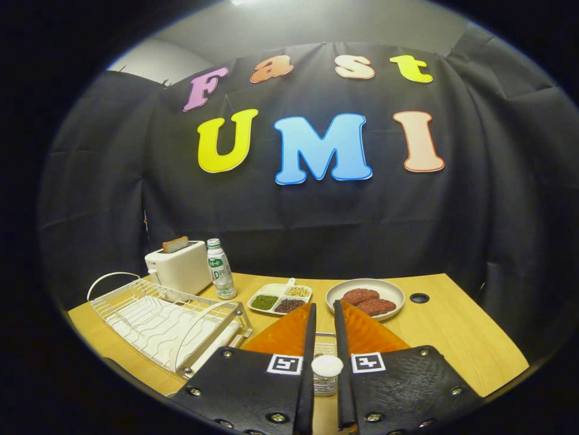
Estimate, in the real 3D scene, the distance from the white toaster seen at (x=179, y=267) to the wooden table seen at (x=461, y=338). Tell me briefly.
Somewhere around 71.1 cm.

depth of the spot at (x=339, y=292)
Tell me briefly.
The depth is 49.5 cm.

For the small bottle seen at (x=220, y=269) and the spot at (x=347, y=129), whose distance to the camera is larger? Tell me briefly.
the spot at (x=347, y=129)

